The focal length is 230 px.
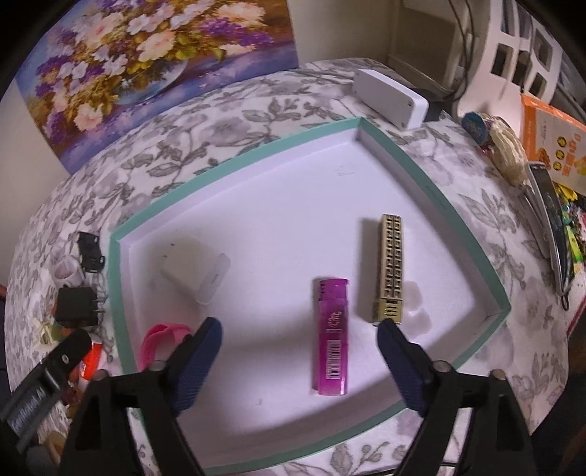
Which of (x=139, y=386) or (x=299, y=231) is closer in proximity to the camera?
(x=139, y=386)

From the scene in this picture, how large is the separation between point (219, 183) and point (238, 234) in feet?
0.189

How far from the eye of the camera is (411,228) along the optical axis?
0.576 feet

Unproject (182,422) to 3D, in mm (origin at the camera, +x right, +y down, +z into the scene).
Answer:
(-94, 136, 131)

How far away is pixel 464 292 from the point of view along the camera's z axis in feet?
0.492

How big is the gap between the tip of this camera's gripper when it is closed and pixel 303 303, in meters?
0.032

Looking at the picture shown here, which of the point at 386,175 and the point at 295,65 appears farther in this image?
the point at 295,65

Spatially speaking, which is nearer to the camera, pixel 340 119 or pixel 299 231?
pixel 299 231

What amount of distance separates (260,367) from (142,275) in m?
0.144

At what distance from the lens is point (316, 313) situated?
0.158m

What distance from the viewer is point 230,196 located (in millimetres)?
204

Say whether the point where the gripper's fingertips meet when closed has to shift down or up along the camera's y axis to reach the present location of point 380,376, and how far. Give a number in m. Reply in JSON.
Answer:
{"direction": "down", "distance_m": 0.047}

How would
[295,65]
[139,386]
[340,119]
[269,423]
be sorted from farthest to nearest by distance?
[295,65] > [340,119] > [269,423] > [139,386]

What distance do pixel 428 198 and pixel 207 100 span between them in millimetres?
381

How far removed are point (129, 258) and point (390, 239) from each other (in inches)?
9.82

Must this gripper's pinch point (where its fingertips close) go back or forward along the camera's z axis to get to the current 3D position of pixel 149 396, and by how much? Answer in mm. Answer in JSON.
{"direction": "back", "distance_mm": 79}

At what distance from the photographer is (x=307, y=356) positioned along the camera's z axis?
14.7 cm

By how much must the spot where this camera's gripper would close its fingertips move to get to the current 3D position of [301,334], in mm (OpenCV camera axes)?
(2, 18, 24)

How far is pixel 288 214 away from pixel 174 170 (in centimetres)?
16.9

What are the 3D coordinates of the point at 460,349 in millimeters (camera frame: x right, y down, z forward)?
(129, 72, 132)

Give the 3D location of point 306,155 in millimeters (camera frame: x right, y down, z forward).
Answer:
(9, -106, 215)

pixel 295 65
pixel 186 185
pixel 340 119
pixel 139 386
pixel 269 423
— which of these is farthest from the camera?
pixel 295 65

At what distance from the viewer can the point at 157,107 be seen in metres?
0.305

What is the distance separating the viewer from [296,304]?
0.162m

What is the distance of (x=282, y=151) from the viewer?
0.658 ft

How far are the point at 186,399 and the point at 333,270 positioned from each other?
0.434ft

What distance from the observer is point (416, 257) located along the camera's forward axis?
166mm
